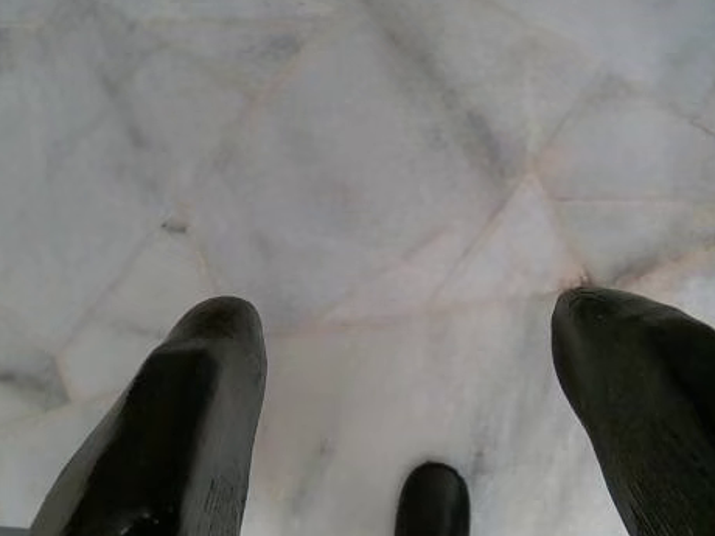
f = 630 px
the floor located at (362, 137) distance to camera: 0.72 m
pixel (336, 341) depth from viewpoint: 0.68 m
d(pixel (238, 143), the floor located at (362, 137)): 0.15 m
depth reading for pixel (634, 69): 0.70 m
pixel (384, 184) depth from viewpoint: 0.71 m
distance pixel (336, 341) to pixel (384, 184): 0.18 m
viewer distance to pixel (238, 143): 0.74 m
